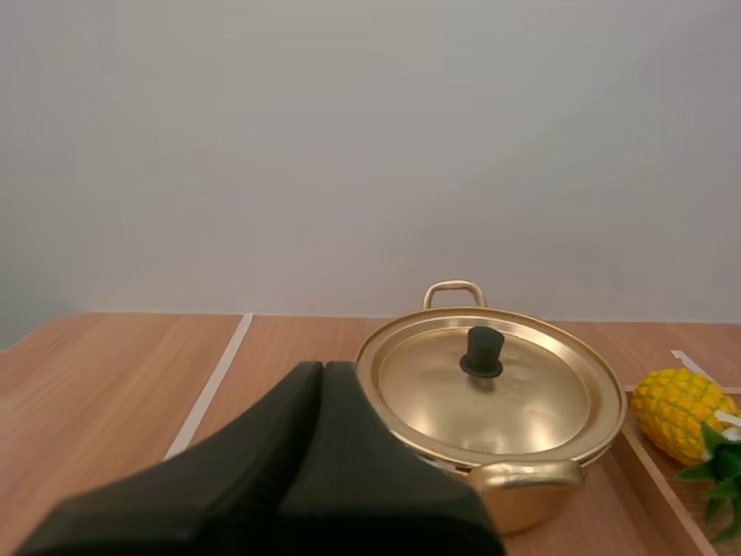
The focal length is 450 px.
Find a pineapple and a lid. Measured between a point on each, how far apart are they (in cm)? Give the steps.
Pineapple: at (675, 400), depth ≈ 29.4 cm
Lid: at (479, 385), depth ≈ 28.0 cm
Difference in the image plane ≈ 13.4 cm
Depth difference = 29.4 − 28.0 = 1.4 cm
Straight-line distance = √(difference in the image plane² + depth difference²) = √(13.4² + 1.4²) = 13.5 cm
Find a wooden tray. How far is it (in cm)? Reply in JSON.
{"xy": [673, 503], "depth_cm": 26.2}
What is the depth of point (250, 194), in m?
0.46
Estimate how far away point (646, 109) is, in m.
0.42
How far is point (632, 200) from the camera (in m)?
0.45
